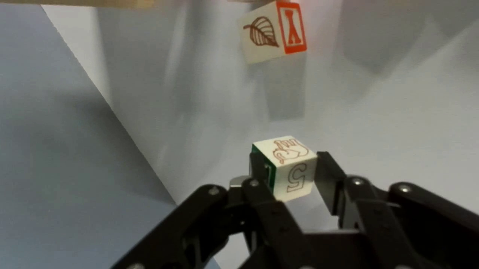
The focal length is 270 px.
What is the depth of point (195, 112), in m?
0.289
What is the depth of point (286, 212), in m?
0.098
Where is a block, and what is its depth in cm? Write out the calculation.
Position in the image: (290, 159)
Edges: (276, 138), (304, 195)
Span in pixels = √((304 - 276)² + (195 - 138)²) = 64 px
Physical span ≈ 3.8 cm
Depth = focal length · physical span / span in pixels = 270 · 3.8 / 64 = 16.0 cm
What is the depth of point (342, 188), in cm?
12.8
